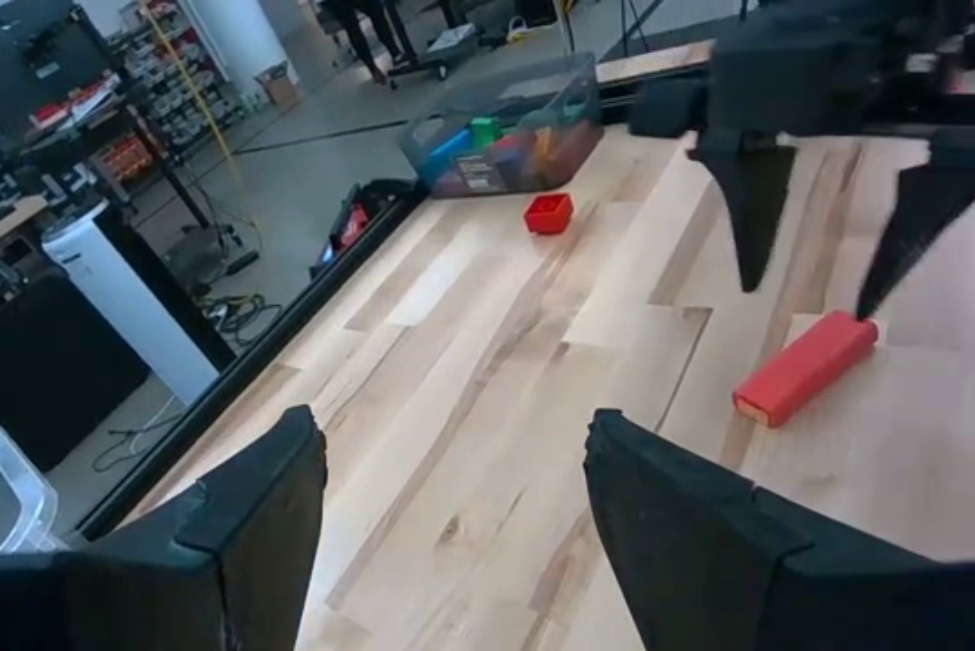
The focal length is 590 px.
Q: What is the separation between the fingertips and the small red block at pixel (803, 370)?
A: approx. 265 millimetres
